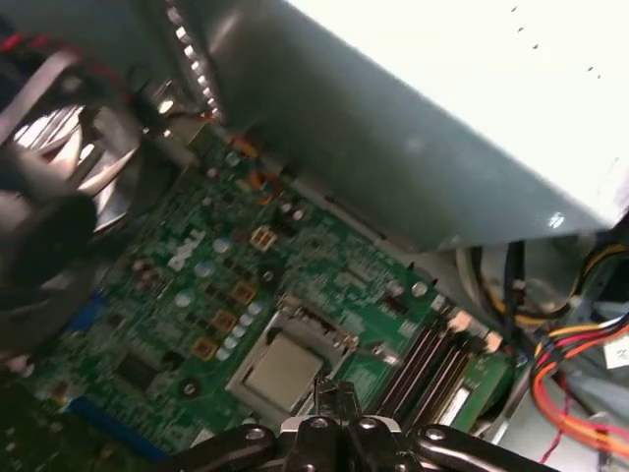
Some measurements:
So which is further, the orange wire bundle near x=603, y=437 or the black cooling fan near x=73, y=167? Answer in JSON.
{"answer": "orange wire bundle"}
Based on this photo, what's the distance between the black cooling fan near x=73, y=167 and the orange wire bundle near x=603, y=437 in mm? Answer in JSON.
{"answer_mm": 250}
